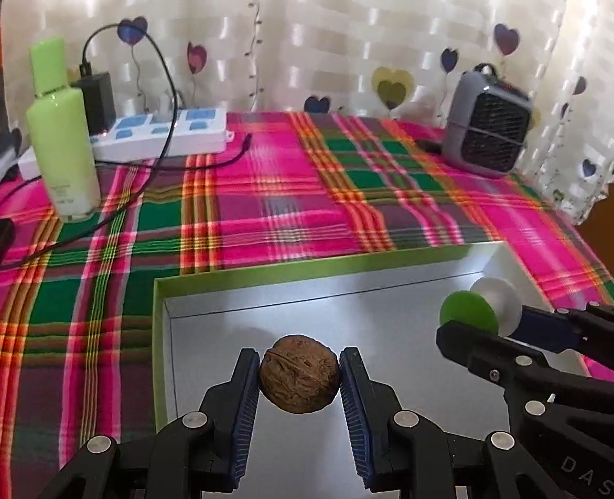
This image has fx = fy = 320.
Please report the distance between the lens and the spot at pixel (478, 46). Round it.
43 cm
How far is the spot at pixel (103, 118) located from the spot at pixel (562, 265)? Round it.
51 cm
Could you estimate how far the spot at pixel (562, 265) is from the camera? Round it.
27 cm
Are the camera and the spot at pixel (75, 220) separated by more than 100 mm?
yep
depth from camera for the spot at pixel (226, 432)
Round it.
7 cm
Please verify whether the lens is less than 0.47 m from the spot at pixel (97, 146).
yep
